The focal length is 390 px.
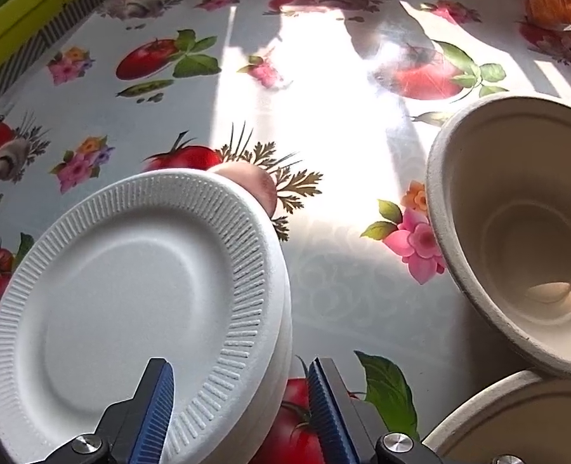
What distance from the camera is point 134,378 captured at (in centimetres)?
15.3

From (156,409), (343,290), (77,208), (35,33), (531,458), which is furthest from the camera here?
(35,33)

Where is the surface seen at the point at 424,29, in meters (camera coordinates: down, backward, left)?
(-0.173, -0.286, -0.122)

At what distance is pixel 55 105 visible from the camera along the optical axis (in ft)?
1.087

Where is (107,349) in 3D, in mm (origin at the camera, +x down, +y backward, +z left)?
(55, -165, 84)

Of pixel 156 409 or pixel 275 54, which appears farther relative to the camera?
pixel 275 54

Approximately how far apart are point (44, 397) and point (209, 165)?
16.4cm

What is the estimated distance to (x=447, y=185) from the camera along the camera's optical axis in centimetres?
14.2

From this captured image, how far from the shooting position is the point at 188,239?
0.188 meters

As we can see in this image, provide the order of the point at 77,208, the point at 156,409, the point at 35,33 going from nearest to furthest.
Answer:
the point at 156,409 < the point at 77,208 < the point at 35,33

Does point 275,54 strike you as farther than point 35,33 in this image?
No

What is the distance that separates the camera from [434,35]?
0.918 feet

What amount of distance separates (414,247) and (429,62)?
0.161 m

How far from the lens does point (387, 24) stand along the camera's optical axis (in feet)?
0.974

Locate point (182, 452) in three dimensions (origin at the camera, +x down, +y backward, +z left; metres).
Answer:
(0.074, -0.113, 0.033)

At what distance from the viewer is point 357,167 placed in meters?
0.214

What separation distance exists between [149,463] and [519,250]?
0.587 ft

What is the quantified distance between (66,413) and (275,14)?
36.3cm

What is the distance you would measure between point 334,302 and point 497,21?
315 mm

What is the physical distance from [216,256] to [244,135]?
4.04 inches

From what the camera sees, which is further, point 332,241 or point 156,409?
point 332,241

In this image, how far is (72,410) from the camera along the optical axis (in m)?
0.147

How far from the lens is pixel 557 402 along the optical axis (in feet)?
0.328
